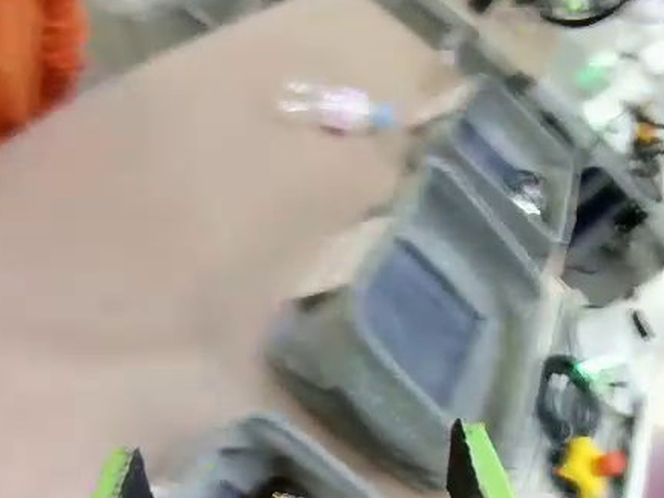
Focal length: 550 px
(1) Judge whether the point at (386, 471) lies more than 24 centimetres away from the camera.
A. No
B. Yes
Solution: B
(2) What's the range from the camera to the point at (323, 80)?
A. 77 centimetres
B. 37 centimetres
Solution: A
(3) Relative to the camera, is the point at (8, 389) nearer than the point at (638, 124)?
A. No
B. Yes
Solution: B
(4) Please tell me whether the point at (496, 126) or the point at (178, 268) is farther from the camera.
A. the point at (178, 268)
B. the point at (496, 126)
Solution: B
